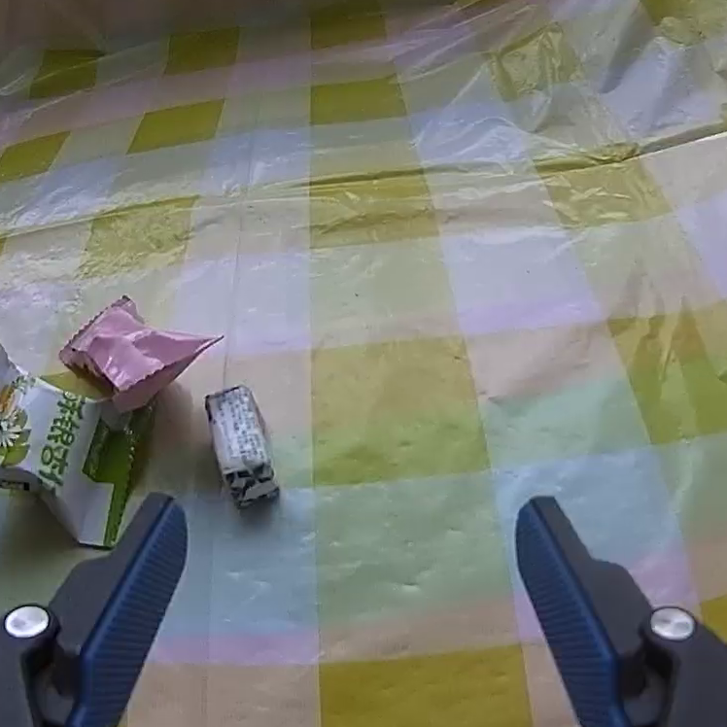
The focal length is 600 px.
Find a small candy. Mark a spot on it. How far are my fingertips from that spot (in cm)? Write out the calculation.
Where the fingertips would meet: pixel (357, 516), depth ≈ 12.9 cm
Small candy: pixel (243, 448), depth ≈ 17.3 cm
Ahead = object depth − fingertip depth = 17.3 − 12.9 = 4.4 cm
Right of the fingertips ≈ -3.3 cm
Down from the fingertips ≈ -0.8 cm
Distance = √(ahead² + right² + down²) = √(4.4² + (-3.3)² + (-0.8)²) = 5.6 cm
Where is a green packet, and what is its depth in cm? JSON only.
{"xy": [34, 451], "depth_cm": 16.6}
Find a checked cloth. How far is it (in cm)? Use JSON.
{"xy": [442, 427], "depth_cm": 19.3}
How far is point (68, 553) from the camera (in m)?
0.173
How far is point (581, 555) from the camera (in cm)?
9.5
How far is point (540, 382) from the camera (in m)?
0.200
